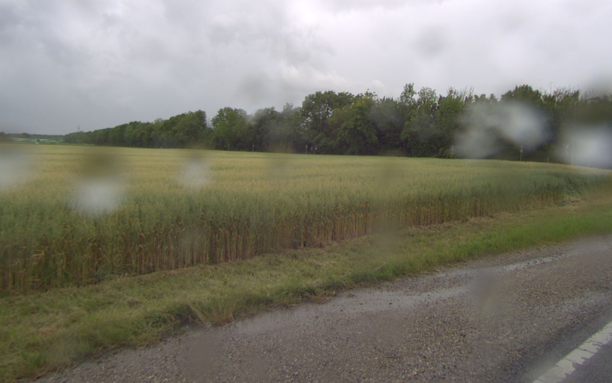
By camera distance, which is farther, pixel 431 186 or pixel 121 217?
pixel 431 186

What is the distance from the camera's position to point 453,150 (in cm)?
7262

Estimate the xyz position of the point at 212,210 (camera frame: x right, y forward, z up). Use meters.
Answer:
(-1.54, 6.98, -0.29)

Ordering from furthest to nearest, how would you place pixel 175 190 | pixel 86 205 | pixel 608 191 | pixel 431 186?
pixel 608 191
pixel 431 186
pixel 175 190
pixel 86 205

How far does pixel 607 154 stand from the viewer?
61.6 m

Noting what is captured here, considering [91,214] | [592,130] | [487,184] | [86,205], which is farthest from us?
[592,130]

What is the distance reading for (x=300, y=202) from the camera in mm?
8470

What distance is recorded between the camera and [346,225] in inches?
361

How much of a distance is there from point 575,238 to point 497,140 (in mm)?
63981

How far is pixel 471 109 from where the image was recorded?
77.7 m

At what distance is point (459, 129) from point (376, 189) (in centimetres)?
6686

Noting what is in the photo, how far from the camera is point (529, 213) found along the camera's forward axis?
42.1ft

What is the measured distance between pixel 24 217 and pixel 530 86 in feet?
237

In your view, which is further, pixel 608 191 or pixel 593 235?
pixel 608 191

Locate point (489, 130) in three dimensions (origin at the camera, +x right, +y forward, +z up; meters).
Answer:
(29.17, 67.70, 9.33)

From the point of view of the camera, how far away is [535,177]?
1606cm

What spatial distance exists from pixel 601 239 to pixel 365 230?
4.65m

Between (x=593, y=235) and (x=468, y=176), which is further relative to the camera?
(x=468, y=176)

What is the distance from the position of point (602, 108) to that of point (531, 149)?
34.6 ft

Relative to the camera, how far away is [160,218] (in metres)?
6.68

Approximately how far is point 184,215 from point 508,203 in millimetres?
10821

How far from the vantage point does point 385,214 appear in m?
10.1

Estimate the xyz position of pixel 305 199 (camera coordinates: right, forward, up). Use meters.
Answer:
(0.00, 8.27, -0.15)
